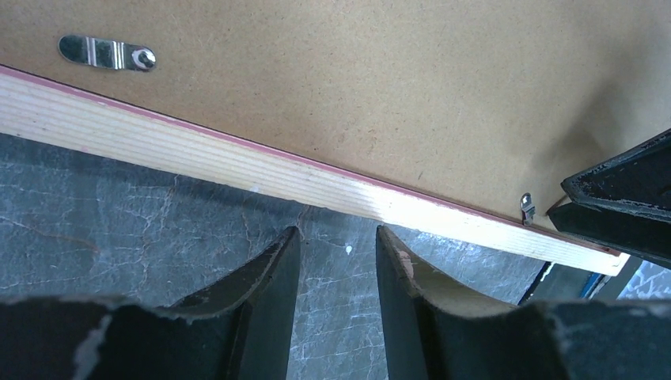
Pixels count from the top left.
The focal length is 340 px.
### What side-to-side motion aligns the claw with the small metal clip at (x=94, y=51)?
Around 6.7 centimetres to the left.

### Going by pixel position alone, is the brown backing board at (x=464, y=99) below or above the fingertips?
In the picture, the brown backing board at (x=464, y=99) is above the fingertips.

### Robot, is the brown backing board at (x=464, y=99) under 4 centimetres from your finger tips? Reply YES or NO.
NO

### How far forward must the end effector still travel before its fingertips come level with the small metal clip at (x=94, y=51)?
Still 1.1 centimetres.

